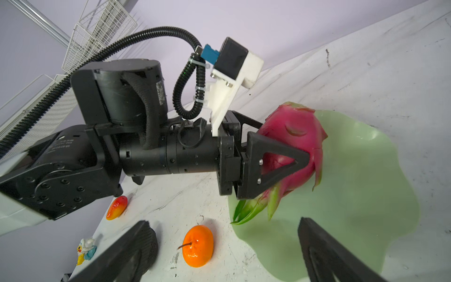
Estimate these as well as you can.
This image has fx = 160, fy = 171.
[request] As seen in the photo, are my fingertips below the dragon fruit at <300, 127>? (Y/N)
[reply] Y
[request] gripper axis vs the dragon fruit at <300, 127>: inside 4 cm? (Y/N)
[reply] N
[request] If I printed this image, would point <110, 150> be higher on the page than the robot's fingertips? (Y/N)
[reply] Y
